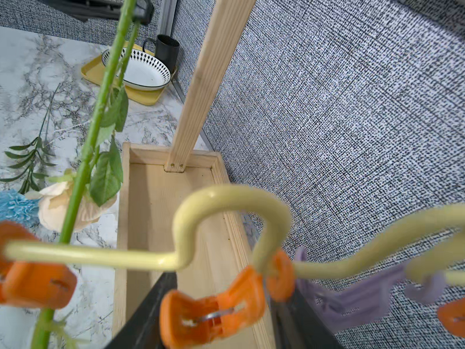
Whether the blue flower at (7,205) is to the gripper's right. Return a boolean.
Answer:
false
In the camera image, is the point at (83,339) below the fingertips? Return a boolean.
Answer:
true
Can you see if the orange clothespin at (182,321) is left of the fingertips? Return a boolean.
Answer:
true
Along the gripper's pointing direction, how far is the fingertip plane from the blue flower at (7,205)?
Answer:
about 163 millimeters
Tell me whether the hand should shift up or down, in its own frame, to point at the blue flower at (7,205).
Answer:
down
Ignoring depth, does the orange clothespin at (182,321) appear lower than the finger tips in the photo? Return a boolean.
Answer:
true
